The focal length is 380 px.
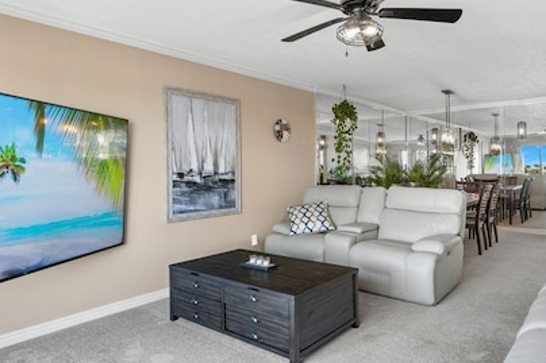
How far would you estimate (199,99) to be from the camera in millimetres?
4175

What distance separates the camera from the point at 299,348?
2.40m

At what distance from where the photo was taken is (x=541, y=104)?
6.36 metres

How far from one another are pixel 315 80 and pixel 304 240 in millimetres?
2334

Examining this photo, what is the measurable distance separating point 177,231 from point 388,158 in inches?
194

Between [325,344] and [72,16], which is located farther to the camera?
[72,16]

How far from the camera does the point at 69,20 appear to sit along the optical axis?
3.19 m

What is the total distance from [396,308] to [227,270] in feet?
4.96

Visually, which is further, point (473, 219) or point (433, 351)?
point (473, 219)

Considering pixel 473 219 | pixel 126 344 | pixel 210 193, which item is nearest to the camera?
pixel 126 344

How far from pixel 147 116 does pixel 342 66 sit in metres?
2.32

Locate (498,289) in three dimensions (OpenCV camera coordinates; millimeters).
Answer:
(2252, 1077, 3563)

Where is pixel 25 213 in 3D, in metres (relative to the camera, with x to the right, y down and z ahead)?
(-1.54, 0.20, 2.55)

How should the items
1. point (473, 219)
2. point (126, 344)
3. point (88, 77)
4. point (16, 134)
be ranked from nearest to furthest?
point (16, 134) → point (126, 344) → point (88, 77) → point (473, 219)

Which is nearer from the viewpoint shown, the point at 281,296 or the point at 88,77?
the point at 281,296

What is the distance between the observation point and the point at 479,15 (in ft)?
9.35

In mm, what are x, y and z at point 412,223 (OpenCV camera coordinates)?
(1487, 439, 3838)

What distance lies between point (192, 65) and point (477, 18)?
2.84 m

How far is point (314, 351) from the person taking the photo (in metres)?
2.55

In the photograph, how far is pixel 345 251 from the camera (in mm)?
3768

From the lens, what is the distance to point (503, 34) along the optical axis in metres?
3.24

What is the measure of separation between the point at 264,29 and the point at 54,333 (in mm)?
3006

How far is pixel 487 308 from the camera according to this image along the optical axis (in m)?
3.13
